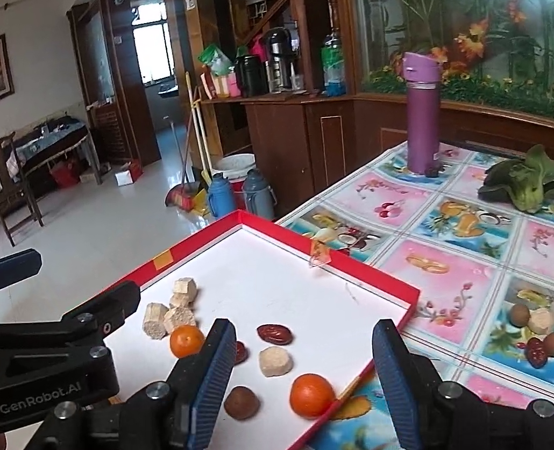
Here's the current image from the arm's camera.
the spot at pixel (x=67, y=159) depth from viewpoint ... 340 centimetres
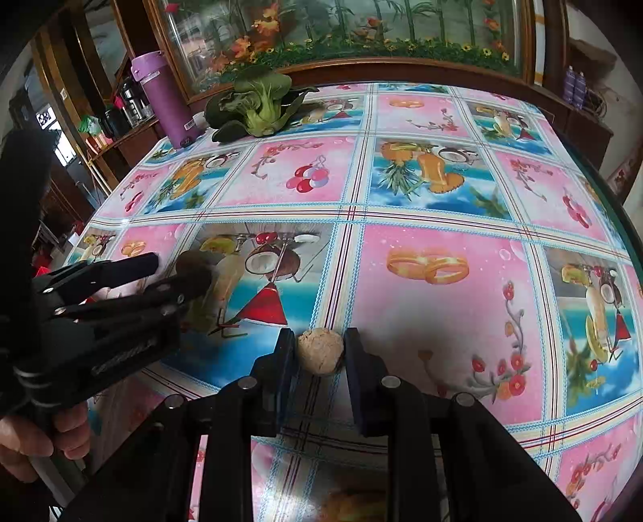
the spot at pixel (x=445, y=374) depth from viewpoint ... 11 centimetres
